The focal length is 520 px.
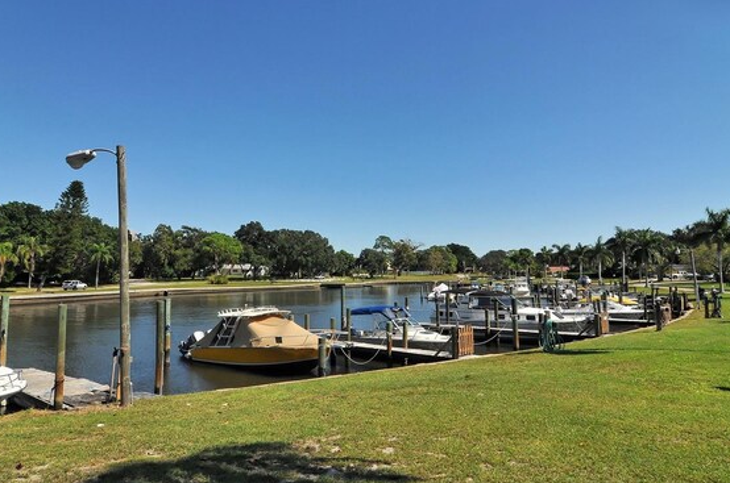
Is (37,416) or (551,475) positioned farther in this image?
(37,416)

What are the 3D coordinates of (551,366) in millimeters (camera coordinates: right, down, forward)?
(5204, 3501, 14612)

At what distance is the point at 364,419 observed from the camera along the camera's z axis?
29.6ft

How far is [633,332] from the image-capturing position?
25.2 meters

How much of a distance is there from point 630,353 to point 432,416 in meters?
9.88

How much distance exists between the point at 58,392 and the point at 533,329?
25.2 meters

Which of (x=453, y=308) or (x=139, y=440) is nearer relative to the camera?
(x=139, y=440)

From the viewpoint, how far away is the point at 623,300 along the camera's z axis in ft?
146

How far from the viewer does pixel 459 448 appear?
7123mm

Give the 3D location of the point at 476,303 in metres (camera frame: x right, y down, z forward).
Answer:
(7.99, 4.46, 37.50)

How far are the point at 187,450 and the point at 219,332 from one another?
18.1m

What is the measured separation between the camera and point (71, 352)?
96.3ft

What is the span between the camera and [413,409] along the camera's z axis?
9.59m

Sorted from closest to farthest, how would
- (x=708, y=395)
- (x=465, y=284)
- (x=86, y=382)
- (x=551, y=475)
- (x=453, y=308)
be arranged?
(x=551, y=475)
(x=708, y=395)
(x=86, y=382)
(x=453, y=308)
(x=465, y=284)

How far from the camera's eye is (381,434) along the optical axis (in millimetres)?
7952

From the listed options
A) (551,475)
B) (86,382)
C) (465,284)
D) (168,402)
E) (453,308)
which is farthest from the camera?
(465,284)

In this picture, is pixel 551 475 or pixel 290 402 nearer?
pixel 551 475

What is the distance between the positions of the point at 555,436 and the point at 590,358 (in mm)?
9137

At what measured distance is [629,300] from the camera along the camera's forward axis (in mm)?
44671

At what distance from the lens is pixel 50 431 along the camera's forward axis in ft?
29.7

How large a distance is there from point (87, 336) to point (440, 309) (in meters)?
25.8

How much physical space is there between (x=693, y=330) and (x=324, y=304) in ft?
156

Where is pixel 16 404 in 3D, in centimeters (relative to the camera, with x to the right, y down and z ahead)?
(-1095, 514, 1638)
